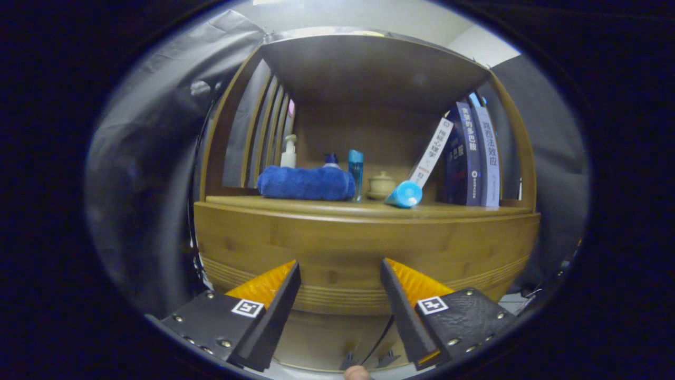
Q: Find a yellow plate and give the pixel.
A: not in the image
Q: how far away is point (367, 253) from the camera in this shot
Answer in metres. Leave out the unit.
A: 0.155
Q: The towel at (306, 183) is less than 0.41 m from camera, true? Return a boolean.
A: true
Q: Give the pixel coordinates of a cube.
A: cube not visible
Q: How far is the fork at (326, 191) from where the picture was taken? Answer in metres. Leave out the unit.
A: not found
Q: Point (480, 257) is how far from point (348, 141)? Answer in metres. Leave out the unit.
A: 0.490
